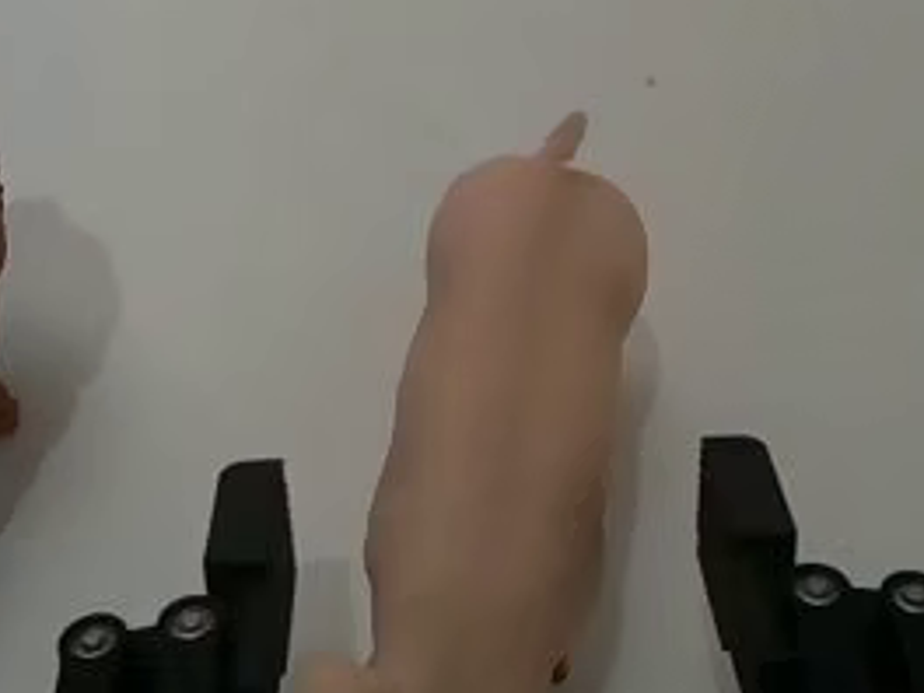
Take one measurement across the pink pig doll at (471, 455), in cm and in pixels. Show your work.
Real span ≈ 2.9 cm
Edge pixels: (389, 441), (613, 481)
Span in pixels = √((613 − 389)² + (481 − 441)²) = 228 px
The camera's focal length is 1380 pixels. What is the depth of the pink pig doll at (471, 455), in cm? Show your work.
Distance from the camera = focal length × real span ÷ span in pixels = 1380 × 2.9 ÷ 228 = 17.6 cm
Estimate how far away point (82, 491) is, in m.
0.20
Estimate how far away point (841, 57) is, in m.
0.25
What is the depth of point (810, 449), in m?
0.21
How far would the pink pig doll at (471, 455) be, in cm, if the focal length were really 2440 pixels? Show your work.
Distance from the camera = focal length × real span ÷ span in pixels = 2440 × 2.9 ÷ 228 = 31.0 cm
